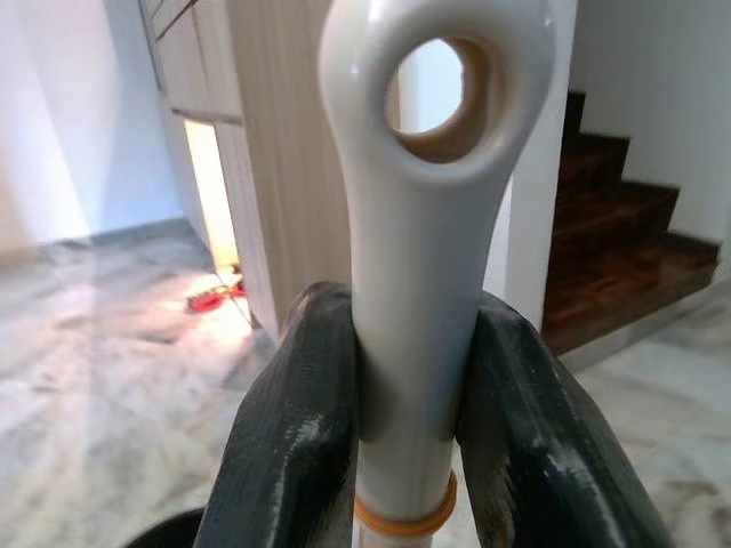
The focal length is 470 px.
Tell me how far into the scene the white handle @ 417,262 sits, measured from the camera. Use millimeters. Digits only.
64
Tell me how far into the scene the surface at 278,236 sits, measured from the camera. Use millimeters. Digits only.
1165
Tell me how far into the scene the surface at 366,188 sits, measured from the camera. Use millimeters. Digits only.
62
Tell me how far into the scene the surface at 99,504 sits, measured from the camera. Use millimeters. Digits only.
979
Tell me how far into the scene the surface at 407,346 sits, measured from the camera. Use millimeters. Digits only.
71
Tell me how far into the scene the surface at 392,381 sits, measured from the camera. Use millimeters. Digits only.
75
